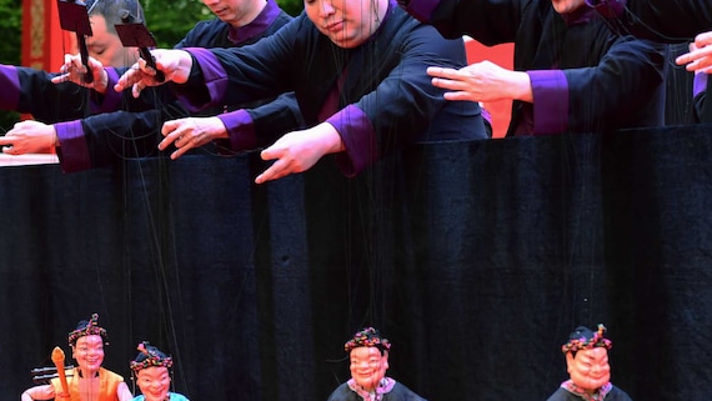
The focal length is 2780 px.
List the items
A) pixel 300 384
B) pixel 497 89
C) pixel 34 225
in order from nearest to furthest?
pixel 497 89
pixel 300 384
pixel 34 225

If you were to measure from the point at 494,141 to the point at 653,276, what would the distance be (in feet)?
2.24

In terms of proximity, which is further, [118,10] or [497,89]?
[118,10]

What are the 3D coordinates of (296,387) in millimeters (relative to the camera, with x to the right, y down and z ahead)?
(-156, 492, 7302)

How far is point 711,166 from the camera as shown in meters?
5.77

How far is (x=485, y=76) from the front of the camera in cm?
609

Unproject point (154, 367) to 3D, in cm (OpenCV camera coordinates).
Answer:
(-54, 45, 745)

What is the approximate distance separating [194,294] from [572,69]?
5.11 feet

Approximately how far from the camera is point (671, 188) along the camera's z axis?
19.3 feet

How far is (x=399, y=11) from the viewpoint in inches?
293

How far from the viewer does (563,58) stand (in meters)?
6.95

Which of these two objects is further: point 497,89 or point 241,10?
point 241,10

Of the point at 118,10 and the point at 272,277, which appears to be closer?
the point at 272,277

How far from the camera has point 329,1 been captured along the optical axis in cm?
712

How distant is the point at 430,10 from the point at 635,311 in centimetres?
124

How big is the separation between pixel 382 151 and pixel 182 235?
118 centimetres

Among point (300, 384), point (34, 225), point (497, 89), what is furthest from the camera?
point (34, 225)

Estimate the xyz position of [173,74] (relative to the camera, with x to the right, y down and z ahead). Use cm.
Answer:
(-49, -33, 738)

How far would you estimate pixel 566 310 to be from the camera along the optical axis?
20.3 ft

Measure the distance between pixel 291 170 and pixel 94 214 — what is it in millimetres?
1768

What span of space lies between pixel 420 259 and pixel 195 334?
1.25m

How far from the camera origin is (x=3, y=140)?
8019 millimetres

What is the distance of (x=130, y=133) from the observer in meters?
8.19
